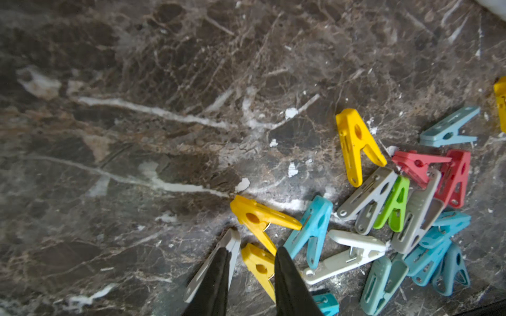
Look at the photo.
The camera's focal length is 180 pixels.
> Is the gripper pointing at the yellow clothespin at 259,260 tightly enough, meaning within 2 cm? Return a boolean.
False
